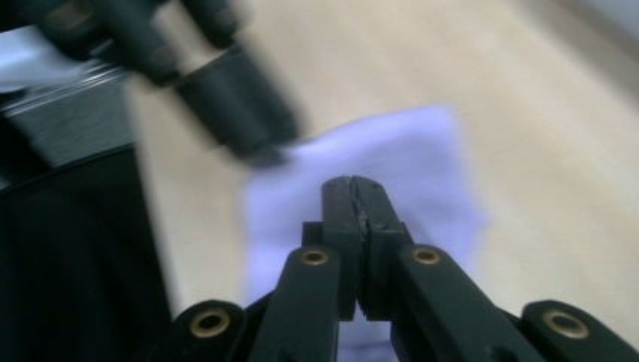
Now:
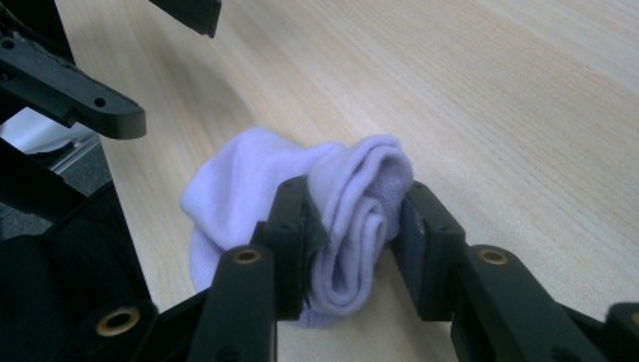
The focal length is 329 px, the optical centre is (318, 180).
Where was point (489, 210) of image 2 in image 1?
hidden
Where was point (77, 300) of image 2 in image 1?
[37, 292]
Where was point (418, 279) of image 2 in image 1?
on the gripper
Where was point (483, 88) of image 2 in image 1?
[532, 200]
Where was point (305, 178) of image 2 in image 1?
moved
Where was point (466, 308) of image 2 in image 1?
on the gripper
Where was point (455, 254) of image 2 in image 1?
on the gripper
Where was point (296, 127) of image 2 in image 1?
hidden
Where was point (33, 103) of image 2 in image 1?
moved
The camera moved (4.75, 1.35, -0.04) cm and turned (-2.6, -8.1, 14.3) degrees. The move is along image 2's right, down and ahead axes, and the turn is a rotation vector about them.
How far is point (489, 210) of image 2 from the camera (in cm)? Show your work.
Same point in image 1: hidden, so can't triangulate
Depth ≈ 11.2 cm
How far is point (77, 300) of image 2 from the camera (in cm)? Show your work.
Same point in image 1: (37, 292)
Lens distortion: small
Corrected for the turn = (37, 292) rotated by (2.6, 8.1, -14.3) degrees = (142, 319)
Parallax in x = 142 - 77 = 65 px
Pixels from centre = 142 - 318 = -176 px
Depth = (focal length × move right - pixels from centre × move ahead) / parallax = (329 × 4.75 - (-176) × (-0.04)) / 65 = (1562.75 - 7.04) / 65 = 1555.71 / 65 = 23.9 cm
